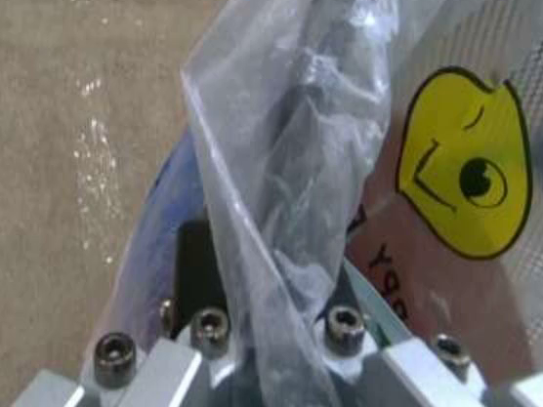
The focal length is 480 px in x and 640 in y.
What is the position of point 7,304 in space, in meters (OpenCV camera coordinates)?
(-0.232, 0.066, 0.390)

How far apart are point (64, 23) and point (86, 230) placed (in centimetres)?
19.3

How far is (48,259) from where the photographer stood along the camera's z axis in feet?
1.371

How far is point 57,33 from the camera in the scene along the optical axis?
502 mm

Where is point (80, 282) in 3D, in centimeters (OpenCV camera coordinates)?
(-17.8, 5.5, 42.4)

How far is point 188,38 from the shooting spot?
0.578m

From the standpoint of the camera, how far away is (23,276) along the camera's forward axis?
404 mm

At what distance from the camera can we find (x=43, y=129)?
1.504 ft

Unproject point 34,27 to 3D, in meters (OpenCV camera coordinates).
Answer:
(-0.260, -0.146, 0.494)

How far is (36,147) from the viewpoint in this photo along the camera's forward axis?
449 mm

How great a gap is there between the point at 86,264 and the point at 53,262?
3.0 cm

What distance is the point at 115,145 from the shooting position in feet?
1.597

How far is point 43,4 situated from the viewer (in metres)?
0.508

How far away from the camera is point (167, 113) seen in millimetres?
527
